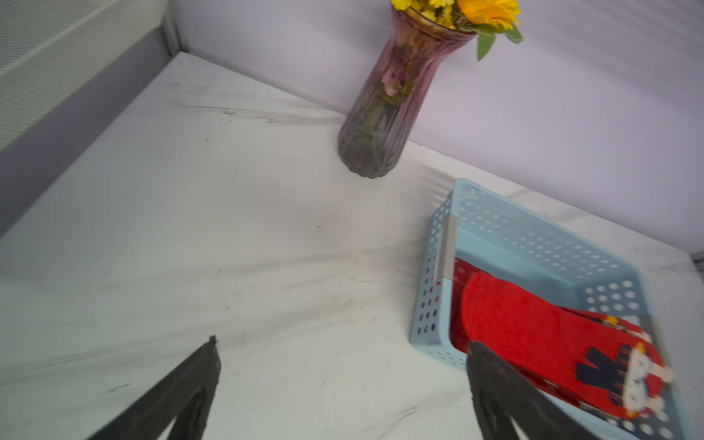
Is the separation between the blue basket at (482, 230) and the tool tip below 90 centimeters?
Yes.
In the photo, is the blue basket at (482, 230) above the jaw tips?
Yes.
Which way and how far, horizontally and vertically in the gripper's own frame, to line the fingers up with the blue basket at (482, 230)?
21.1 centimeters right; 10.2 centimeters down.
